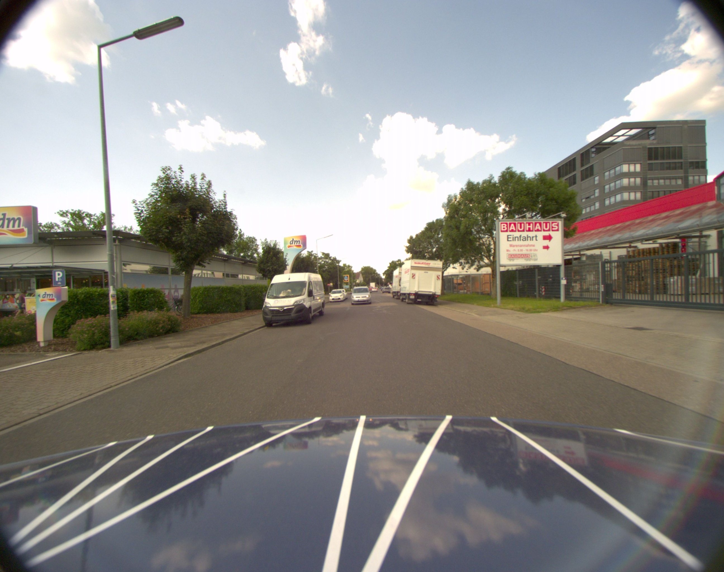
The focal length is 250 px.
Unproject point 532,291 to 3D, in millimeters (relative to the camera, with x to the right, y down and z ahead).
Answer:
(14619, 210, 21982)

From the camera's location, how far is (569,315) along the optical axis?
38.8 ft

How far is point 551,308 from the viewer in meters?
13.3

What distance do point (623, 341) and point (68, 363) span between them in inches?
574

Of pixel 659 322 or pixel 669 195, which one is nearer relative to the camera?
pixel 659 322

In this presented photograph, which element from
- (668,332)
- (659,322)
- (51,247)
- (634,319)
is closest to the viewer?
(668,332)

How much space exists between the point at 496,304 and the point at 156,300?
19373 mm

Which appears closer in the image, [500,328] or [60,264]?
[500,328]

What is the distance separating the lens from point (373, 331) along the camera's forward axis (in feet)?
30.9

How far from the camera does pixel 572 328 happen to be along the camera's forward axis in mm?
9184

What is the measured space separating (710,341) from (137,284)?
83.0ft

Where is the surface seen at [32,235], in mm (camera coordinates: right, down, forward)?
(-17213, -2769, 13221)

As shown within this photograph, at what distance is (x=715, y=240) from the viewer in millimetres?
20208

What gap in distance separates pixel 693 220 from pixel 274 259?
120ft

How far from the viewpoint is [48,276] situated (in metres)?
15.0

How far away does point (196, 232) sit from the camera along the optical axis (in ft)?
41.4

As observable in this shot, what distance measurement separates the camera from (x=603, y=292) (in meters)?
14.3

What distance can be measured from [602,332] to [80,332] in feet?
51.4

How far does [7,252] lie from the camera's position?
15.2m

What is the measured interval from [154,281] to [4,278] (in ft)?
24.3

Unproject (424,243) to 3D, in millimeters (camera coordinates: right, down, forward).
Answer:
(7821, -5807, 32310)

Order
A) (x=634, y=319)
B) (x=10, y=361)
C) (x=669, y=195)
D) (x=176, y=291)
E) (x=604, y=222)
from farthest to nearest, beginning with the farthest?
(x=604, y=222) → (x=669, y=195) → (x=176, y=291) → (x=634, y=319) → (x=10, y=361)

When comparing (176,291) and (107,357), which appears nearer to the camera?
(107,357)
